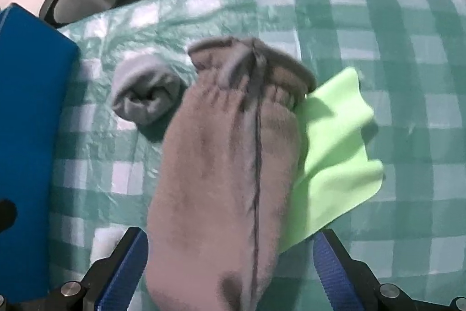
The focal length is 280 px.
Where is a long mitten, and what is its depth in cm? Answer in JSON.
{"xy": [232, 137], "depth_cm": 16.9}
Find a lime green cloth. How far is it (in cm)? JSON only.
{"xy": [337, 176], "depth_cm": 18.9}
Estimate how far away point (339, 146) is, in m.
0.188
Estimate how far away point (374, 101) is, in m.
0.202
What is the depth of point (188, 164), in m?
0.183
